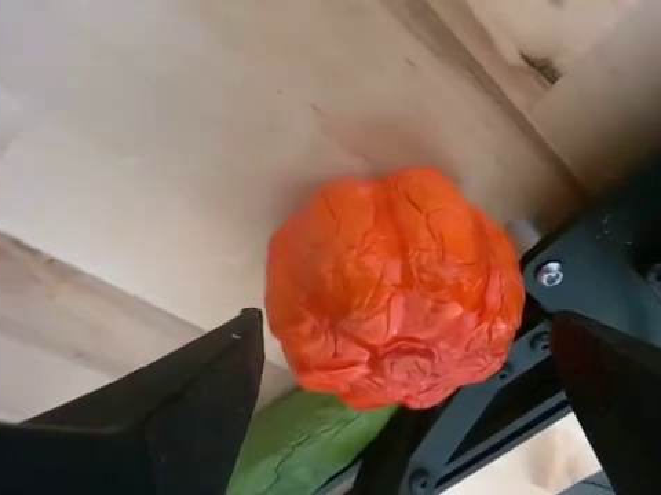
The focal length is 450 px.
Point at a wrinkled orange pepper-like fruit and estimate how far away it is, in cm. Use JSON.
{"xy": [390, 286], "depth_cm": 11.0}
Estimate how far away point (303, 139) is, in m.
0.142
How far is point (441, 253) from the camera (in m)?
0.113
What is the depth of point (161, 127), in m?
0.133
